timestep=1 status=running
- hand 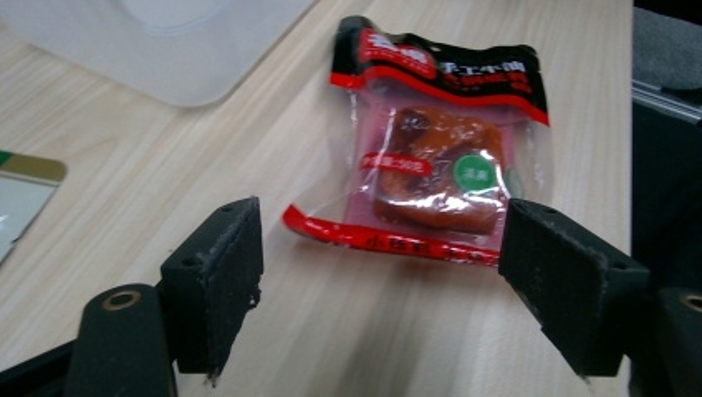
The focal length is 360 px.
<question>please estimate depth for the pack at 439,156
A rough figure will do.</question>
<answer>Roughly 148 mm.</answer>
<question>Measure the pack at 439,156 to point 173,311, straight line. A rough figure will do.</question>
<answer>Roughly 114 mm in a straight line.</answer>
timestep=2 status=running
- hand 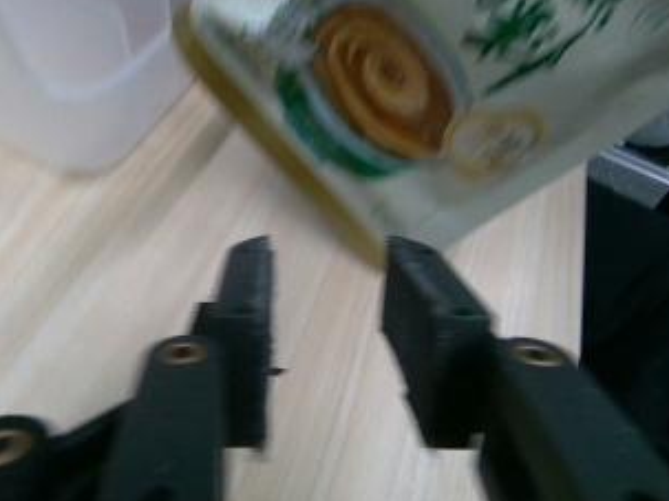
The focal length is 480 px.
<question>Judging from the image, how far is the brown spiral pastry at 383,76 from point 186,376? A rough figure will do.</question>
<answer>Looks like 117 mm.</answer>
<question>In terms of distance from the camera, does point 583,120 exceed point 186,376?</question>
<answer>yes</answer>
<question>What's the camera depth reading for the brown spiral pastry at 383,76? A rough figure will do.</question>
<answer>Roughly 150 mm from the viewpoint.</answer>
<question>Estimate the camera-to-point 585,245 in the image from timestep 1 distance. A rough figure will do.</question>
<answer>Approximately 74 mm.</answer>
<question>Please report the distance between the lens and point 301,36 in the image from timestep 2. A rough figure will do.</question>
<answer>About 147 mm from the camera.</answer>
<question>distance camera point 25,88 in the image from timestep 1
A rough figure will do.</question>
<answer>It's roughly 181 mm from the lens.</answer>
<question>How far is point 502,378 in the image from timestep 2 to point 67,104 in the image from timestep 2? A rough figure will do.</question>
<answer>Estimated: 146 mm.</answer>
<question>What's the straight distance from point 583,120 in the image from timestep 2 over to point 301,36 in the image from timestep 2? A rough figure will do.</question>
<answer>Straight line: 87 mm.</answer>
